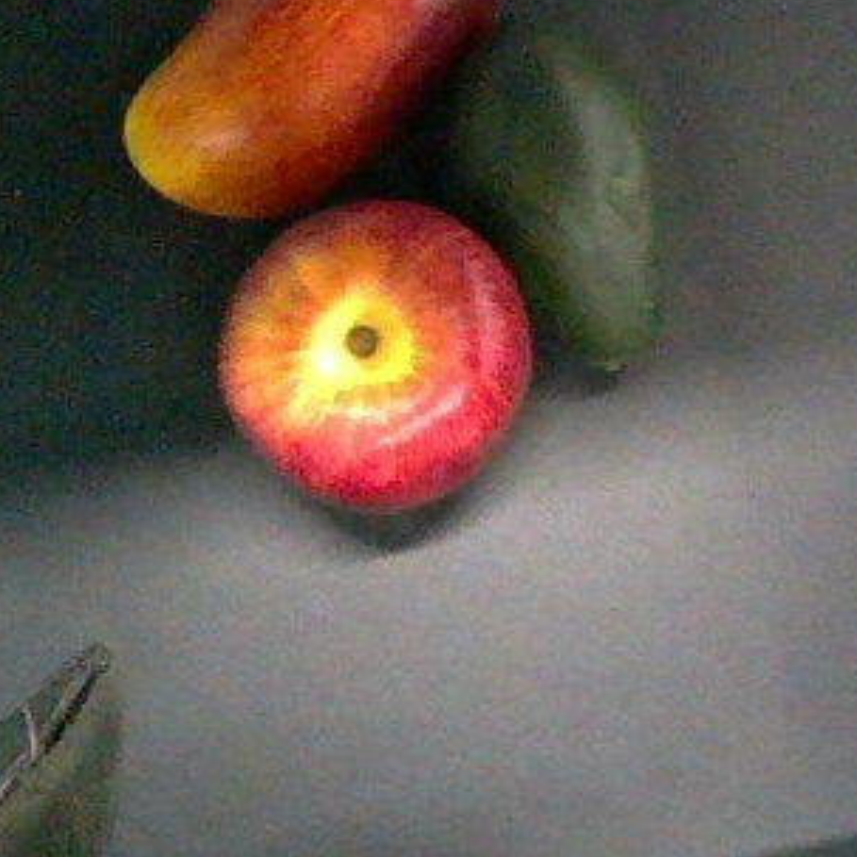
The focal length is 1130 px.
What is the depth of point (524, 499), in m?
0.313
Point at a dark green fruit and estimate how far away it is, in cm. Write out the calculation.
Pixel: (555, 188)
Endpoints: (475, 58), (658, 309)
Apparent span = sqrt((658 - 475)^2 + (309 - 58)^2) = 311 px
Physical span: about 8.0 cm
Depth = focal length * physical span / apparent span = 1130 * 8.0 / 311 = 29.1 cm
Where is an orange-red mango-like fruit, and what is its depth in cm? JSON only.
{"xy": [318, 43], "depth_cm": 27.8}
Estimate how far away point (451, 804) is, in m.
0.302
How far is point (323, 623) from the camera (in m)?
0.307
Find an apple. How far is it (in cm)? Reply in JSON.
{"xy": [374, 352], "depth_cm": 25.4}
